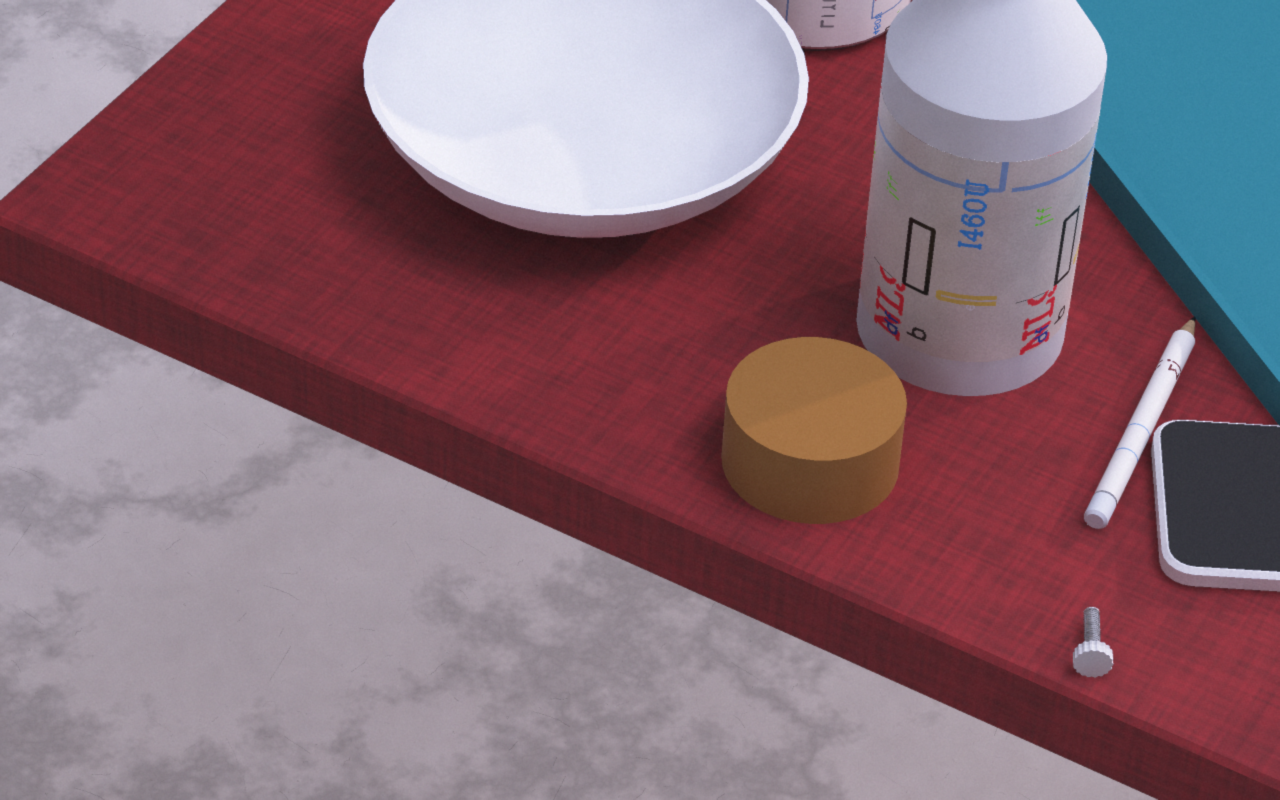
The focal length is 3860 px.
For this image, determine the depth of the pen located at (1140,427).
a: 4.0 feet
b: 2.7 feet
a
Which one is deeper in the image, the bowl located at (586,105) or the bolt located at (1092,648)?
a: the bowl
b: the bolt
a
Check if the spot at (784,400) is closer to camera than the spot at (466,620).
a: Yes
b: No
a
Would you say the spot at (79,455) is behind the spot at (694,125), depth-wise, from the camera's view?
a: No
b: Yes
b
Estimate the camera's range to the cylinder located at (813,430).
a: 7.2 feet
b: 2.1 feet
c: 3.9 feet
c
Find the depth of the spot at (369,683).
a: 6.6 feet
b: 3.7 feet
a
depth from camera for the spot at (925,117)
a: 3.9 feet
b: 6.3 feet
a
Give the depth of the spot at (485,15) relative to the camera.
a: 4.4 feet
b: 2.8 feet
a
